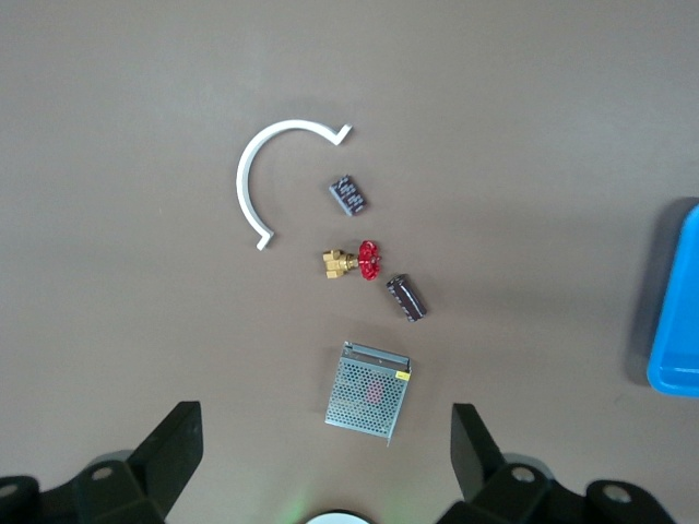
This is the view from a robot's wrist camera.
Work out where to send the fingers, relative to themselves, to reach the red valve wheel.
Right: 0.031 m, up: 0.027 m, forward: 0.384 m
